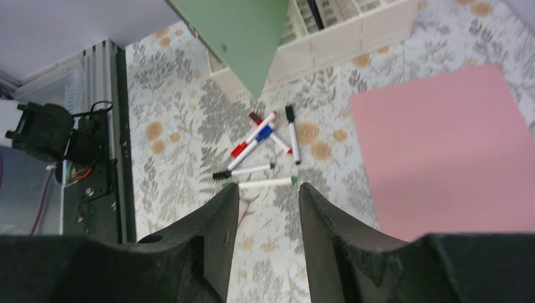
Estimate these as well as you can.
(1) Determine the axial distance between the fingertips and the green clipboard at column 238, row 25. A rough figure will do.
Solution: 0.26 m
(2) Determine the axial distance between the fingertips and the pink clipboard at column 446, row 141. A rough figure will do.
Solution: 0.18 m
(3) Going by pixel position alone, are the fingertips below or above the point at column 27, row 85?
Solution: below
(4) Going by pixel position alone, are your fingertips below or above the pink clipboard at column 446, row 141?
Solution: below
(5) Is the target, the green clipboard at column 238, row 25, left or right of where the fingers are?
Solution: left
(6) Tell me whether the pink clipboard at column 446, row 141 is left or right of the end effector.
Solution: right
